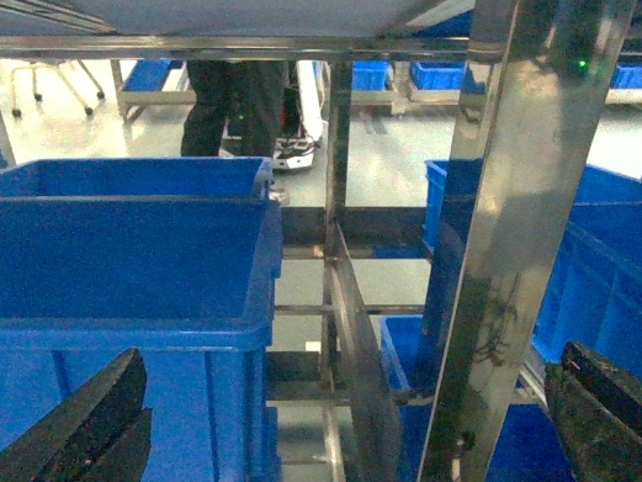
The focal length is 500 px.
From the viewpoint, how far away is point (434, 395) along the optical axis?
250 mm

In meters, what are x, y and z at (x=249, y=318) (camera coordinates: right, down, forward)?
(-0.047, 0.051, 0.327)

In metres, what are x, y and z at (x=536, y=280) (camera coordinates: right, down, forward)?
(0.090, 0.017, 0.210)

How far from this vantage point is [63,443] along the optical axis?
0.235ft

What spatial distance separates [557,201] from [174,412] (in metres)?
0.28

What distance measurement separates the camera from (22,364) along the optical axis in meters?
0.32

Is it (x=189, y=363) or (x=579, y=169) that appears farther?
(x=189, y=363)

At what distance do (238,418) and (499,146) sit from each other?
0.27 meters

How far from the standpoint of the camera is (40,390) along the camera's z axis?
0.33 m

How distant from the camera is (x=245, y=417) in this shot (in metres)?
0.36

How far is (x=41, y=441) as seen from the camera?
2.80 inches

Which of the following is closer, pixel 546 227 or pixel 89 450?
pixel 89 450

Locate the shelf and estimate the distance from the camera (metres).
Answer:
(520, 243), 0.201 metres

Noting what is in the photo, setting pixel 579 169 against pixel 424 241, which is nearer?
pixel 579 169

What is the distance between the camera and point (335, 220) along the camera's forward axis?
1.01 meters

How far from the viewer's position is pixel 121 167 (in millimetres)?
959

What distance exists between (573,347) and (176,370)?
28.4cm

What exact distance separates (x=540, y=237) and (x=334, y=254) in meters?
0.74
